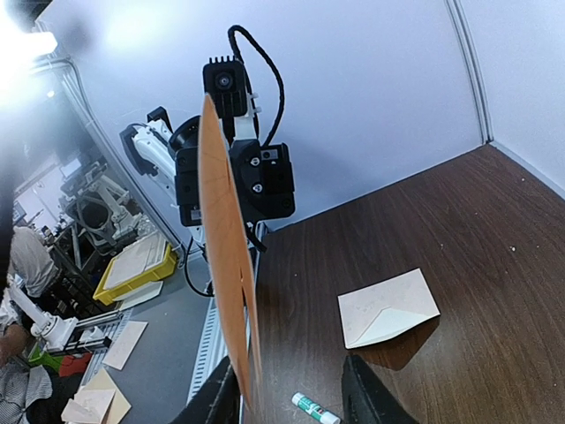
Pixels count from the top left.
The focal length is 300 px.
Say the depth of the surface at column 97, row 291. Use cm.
90.1 cm
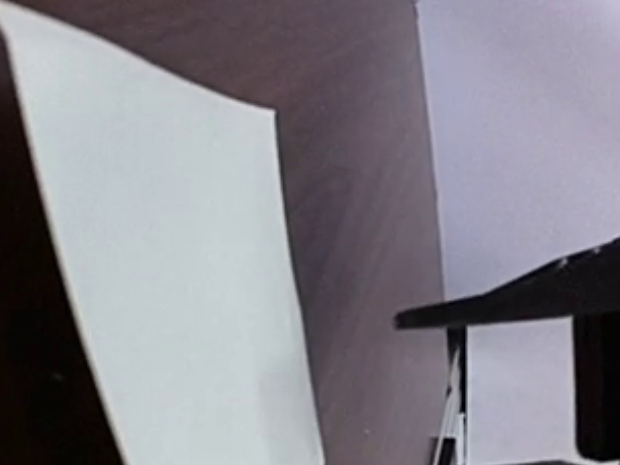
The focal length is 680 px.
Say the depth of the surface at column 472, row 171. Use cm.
55.1 cm
